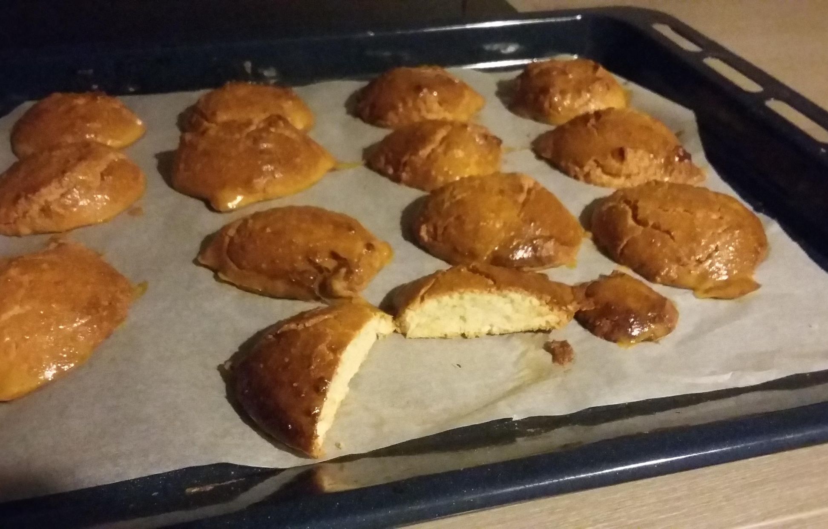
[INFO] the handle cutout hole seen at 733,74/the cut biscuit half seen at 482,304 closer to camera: the cut biscuit half
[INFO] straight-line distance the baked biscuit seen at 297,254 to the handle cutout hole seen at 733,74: 12.2 inches
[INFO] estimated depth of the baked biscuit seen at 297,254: 18.4 inches
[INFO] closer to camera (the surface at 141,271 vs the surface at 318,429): the surface at 318,429
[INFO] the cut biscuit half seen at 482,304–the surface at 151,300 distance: 5.6 inches
